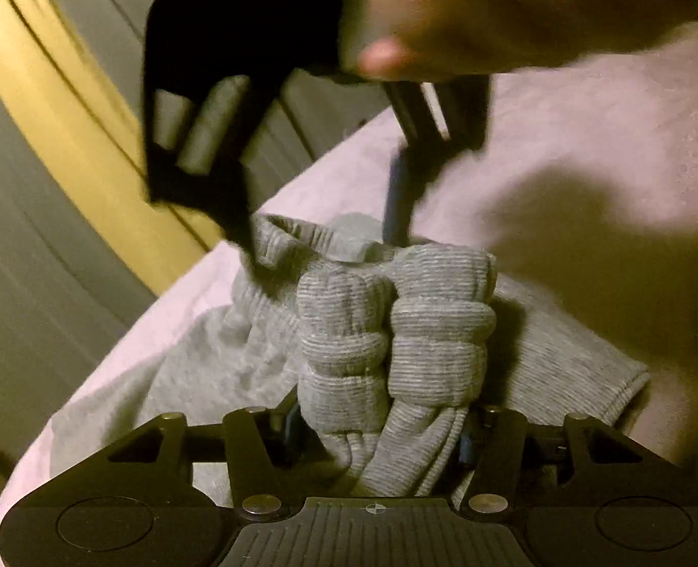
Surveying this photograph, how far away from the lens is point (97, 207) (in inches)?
39.22

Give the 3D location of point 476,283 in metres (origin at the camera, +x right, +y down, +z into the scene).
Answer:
(0.038, 0.000, 0.110)

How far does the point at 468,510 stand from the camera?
0.186 ft

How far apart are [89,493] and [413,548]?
62 mm

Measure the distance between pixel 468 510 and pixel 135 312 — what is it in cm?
135.1

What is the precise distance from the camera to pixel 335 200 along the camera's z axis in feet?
1.364

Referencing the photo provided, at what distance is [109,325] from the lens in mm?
1142

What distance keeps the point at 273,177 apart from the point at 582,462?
1.293 m

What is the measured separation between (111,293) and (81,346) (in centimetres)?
24.7

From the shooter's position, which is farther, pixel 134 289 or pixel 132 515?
pixel 134 289

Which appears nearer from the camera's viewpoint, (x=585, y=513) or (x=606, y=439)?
(x=585, y=513)

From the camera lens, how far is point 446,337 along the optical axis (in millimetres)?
110

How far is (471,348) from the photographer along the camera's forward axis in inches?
4.31

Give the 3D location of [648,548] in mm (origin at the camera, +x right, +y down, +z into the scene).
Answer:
(48, 42, 35)

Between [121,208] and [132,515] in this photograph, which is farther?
[121,208]

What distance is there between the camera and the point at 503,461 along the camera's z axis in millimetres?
71

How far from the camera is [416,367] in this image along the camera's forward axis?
11.0 cm
